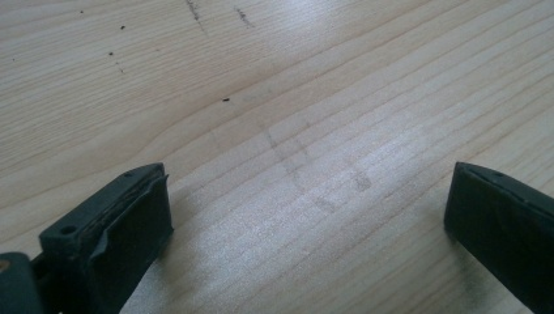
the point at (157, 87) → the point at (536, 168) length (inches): 6.2
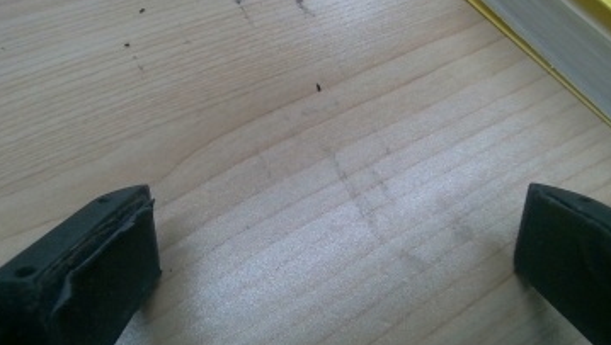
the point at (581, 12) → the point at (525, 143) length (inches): 1.6
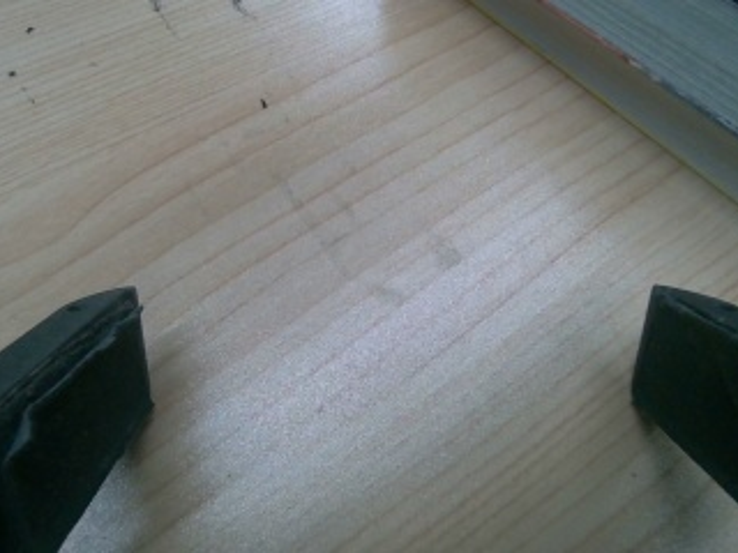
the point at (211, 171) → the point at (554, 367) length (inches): 3.5
